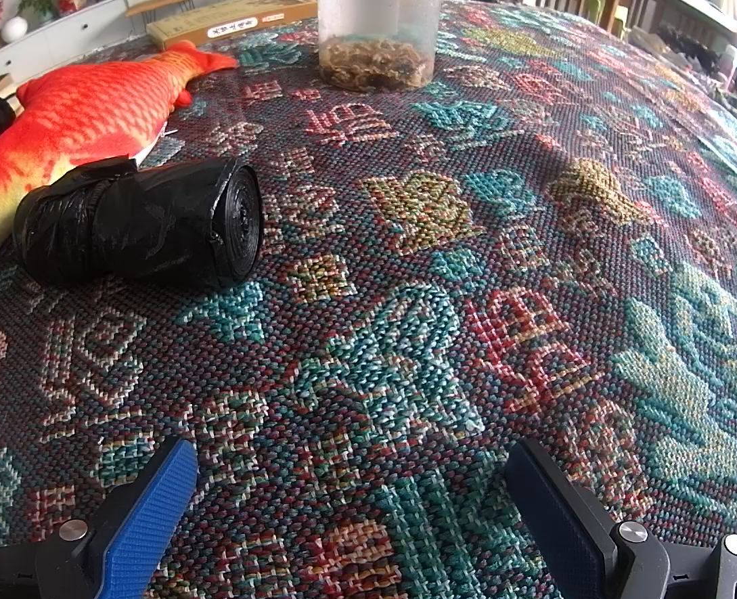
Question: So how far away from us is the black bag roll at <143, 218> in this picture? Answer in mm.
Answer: ~122mm

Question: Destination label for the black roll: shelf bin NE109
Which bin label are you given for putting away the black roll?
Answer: The black roll should go to shelf bin NE109.

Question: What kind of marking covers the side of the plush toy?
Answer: It has a printed pattern of overlapping scales.

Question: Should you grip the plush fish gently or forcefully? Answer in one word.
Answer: Gently

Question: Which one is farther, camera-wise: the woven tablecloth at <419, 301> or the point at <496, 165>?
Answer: the point at <496, 165>

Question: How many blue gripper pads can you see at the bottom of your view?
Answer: There are two blue gripper pads.

